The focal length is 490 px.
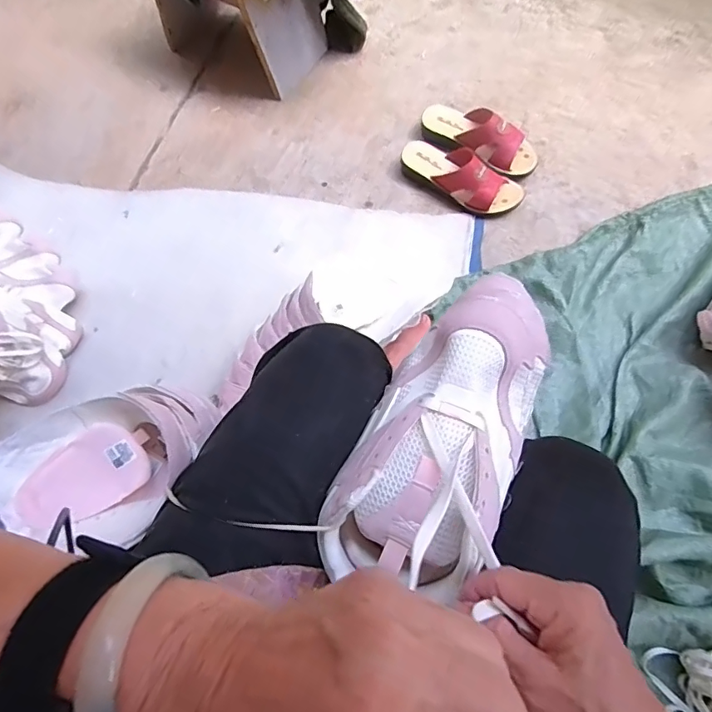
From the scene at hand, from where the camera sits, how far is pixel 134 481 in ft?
1.748

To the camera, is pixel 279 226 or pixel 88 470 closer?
pixel 88 470

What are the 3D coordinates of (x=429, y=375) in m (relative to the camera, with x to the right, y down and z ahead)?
(0.056, 0.015, 0.371)

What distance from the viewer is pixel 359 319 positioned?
693mm

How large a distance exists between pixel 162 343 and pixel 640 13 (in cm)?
122.9

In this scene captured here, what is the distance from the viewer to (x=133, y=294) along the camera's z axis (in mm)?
878

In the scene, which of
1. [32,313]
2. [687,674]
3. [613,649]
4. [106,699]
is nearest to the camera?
[106,699]

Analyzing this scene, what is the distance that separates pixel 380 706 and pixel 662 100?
1.224 m

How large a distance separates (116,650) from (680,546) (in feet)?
2.304

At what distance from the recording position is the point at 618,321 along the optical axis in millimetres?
818

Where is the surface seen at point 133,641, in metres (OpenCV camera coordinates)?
(-0.070, 0.090, 0.154)

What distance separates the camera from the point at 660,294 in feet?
2.720

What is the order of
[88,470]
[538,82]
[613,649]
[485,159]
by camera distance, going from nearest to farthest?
[613,649]
[88,470]
[485,159]
[538,82]

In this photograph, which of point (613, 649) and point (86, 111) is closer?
point (613, 649)

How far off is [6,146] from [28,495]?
85.2 cm

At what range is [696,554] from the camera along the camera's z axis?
0.638 metres

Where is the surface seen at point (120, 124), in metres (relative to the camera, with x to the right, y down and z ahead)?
(-0.485, -0.476, 0.999)

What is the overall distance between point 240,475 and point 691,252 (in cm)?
86.9

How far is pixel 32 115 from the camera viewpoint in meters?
1.022

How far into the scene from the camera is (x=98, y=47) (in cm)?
108.6

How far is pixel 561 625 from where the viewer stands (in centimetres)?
24.0

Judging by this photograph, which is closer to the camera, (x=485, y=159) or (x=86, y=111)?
(x=485, y=159)

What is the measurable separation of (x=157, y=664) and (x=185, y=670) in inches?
0.40
